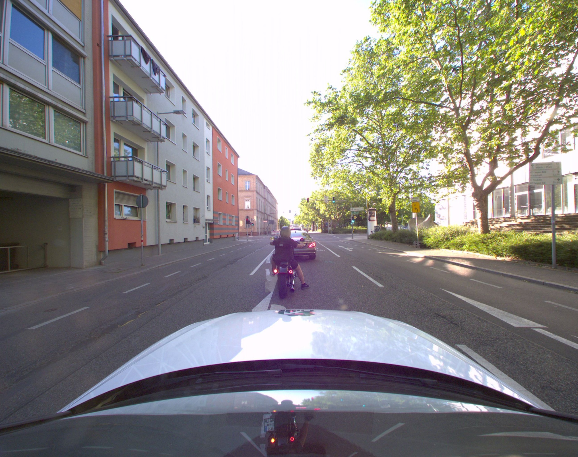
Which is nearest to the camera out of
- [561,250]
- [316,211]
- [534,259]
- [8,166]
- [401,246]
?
[8,166]

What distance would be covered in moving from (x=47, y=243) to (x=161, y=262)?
4250 millimetres

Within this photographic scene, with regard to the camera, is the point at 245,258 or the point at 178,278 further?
the point at 245,258

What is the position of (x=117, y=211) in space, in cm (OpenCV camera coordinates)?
(-882, -76, 1087)

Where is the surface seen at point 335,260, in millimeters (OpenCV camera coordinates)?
(2009, 1541, 10238)

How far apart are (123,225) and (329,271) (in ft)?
33.6

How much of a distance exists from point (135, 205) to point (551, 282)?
16.9 metres

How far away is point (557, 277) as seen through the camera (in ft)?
20.3

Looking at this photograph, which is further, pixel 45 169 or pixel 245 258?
pixel 245 258

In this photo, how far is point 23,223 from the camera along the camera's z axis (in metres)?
9.07

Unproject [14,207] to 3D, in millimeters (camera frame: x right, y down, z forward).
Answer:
(-11711, -801, 9083)

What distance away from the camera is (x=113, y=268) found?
29.8 feet

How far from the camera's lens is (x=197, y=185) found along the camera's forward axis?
1914cm

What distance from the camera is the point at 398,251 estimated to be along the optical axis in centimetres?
1440

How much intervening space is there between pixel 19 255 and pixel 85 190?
3907 millimetres

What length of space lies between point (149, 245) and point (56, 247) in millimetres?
3951

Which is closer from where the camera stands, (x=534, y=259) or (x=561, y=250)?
(x=561, y=250)

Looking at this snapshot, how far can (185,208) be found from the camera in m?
17.0

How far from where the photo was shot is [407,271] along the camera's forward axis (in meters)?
7.49

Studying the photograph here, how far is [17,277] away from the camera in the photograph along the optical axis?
7102 millimetres

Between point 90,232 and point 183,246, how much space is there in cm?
753

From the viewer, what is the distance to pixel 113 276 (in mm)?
7776

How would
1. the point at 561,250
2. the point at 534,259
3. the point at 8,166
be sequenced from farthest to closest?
the point at 534,259 > the point at 561,250 > the point at 8,166
